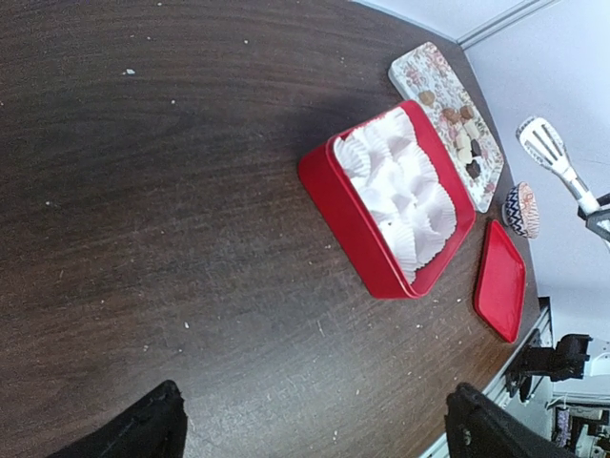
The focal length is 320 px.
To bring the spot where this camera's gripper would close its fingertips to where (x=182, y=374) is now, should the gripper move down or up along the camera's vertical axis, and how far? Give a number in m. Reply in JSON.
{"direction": "down", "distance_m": 0.057}

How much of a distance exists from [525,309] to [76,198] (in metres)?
0.785

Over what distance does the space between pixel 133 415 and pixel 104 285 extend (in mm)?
183

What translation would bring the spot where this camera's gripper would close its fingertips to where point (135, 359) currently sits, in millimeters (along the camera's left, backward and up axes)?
(140, -121, -41)

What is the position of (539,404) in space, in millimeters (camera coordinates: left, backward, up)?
(-575, -601, -420)

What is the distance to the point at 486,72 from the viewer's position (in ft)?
2.189

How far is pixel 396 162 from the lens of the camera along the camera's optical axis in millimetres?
374

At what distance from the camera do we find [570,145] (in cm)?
55.4

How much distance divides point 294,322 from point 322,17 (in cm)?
41.3

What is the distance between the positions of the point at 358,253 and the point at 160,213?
193mm

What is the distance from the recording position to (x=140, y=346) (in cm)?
21.7

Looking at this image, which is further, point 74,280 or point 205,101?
point 205,101

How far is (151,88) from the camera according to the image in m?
0.251

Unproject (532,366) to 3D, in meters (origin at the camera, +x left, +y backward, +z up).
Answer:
(-0.442, -0.509, -0.258)

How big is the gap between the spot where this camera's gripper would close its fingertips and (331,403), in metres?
0.238

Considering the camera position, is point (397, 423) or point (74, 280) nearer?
point (74, 280)

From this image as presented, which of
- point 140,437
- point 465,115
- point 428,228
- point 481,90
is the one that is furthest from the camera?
point 481,90

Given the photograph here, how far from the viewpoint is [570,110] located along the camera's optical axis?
0.532 metres

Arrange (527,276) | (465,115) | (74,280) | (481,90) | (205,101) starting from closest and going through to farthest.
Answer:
(74,280)
(205,101)
(465,115)
(527,276)
(481,90)

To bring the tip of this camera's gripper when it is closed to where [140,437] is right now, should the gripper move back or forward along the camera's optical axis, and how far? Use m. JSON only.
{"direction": "back", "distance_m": 0.029}

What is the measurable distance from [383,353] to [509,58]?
753 millimetres

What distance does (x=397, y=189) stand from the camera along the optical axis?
1.201ft

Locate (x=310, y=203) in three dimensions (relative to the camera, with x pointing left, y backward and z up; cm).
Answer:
(0.3, -32.6, 3.5)

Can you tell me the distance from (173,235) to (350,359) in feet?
0.703

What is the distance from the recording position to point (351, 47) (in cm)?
41.0

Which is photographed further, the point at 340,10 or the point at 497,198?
the point at 497,198

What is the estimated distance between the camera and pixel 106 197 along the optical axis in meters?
0.220
